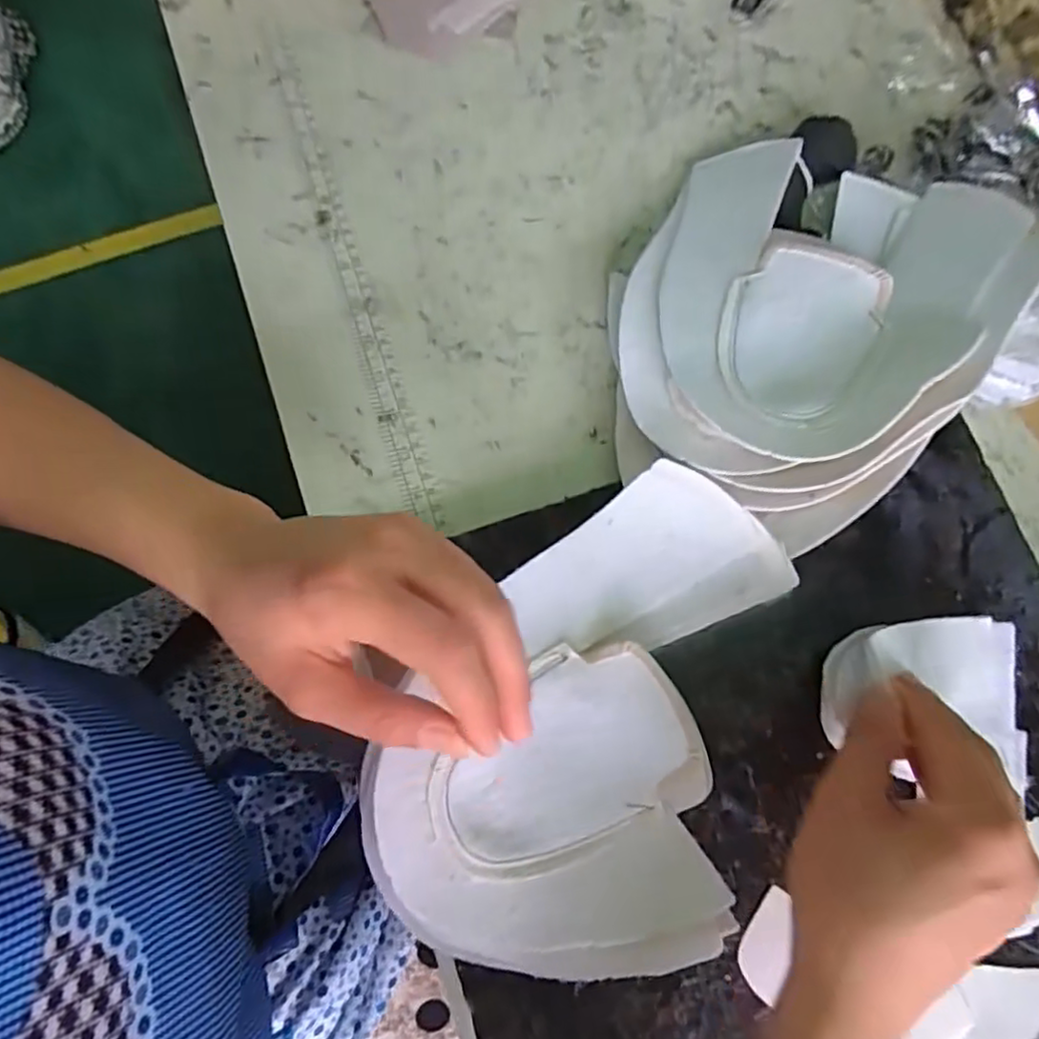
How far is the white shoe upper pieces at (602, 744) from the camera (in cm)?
30.6
